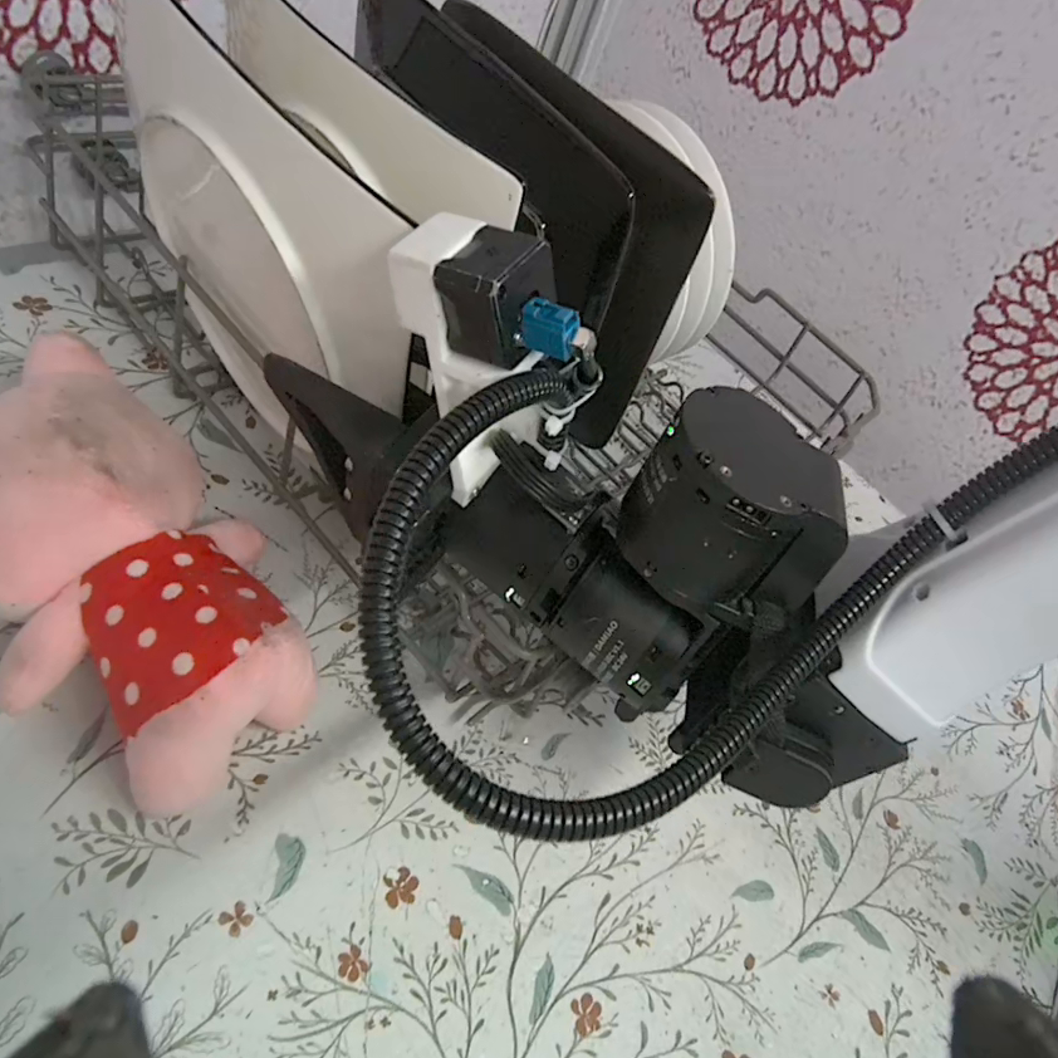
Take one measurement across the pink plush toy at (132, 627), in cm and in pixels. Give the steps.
Actual span ≈ 18.6 cm
Endpoints: (23, 376), (206, 796)
Span in the image = √((206 - 23)² + (796 - 376)²) = 458 px
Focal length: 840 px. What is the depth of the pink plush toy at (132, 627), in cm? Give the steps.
Depth = focal length · actual span / span in the image = 840 · 18.6 / 458 = 34.1 cm
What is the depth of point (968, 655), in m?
0.303
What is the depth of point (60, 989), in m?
0.306
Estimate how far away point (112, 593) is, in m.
0.343
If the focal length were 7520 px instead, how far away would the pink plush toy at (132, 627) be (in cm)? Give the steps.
Depth = focal length · actual span / span in the image = 7520 · 18.6 / 458 = 305.4 cm
